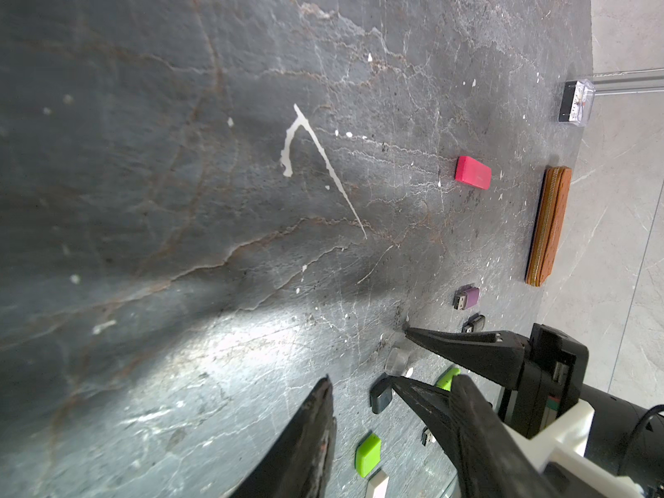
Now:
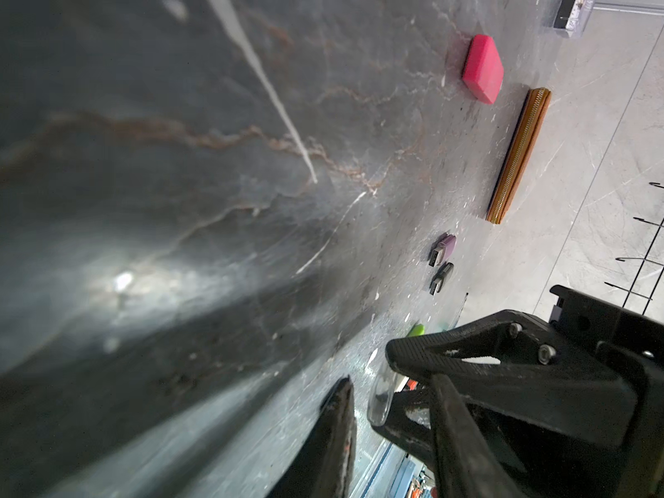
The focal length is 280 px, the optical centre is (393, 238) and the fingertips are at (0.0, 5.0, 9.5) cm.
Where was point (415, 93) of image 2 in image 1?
[419, 193]
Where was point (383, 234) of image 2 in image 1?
[407, 273]
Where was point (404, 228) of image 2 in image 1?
[424, 272]
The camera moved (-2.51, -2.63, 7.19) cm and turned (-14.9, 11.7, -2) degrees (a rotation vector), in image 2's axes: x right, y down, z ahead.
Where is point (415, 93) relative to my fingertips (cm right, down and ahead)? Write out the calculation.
Same point in image 1: (419, 193)
Lens distortion: small
Without the rotation = (419, 193) rotated by (14.9, -11.7, 2) degrees = (364, 113)
Disparity in x = 364 - 415 = -51 px
Pixels from centre = 364 - 393 = -29 px
Depth = (focal length × move right - pixels from centre × move ahead) / disparity = (280 × (-2.51) - (-29) × 7.19) / (-51) = (-702.8 - (-208.51)) / (-51) = -494.29 / (-51) = 9.7 cm
Right of the camera ≈ 0.8 cm
Down from the camera ≈ -4.7 cm
From the fingertips = (right, down, depth) - fingertips = (0.8, -4.7, 9.7) - (0.0, 5.0, 9.5) = (0.8, -9.7, 0.2) cm
Would closing now pinch that exact spot? no
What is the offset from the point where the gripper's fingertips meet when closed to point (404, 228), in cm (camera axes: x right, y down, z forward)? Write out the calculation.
Same point in image 1: (424, 272)
Lens distortion: small
Without the rotation = (424, 272) rotated by (14.9, -11.7, 2) degrees = (366, 199)
Disparity in x = 366 - 404 = -38 px
Pixels from centre = 366 - 393 = -27 px
Depth = (focal length × move right - pixels from centre × move ahead) / disparity = (280 × (-2.51) - (-27) × 7.19) / (-38) = (-702.8 - (-194.13)) / (-38) = -508.67 / (-38) = 13.4 cm
Right of the camera = (x - centre x) × depth / focal length = (404 - 393) × 13.4 / 280 = 0.5 cm
Down from the camera = (y - centre y) × depth / focal length = (228 - 238) × 13.4 / 280 = -0.5 cm
From the fingertips = (right, down, depth) - fingertips = (0.5, -0.5, 13.4) - (0.0, 5.0, 9.5) = (0.5, -5.5, 3.9) cm
Would closing now pinch that exact spot? no
